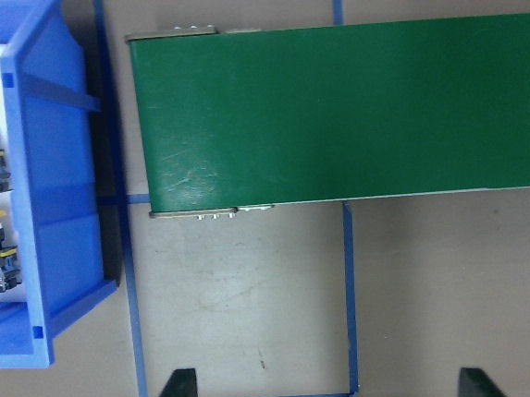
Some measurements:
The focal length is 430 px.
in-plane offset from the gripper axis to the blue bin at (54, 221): 22.3 centimetres left and 3.6 centimetres up
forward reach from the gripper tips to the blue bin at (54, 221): 21.0 centimetres
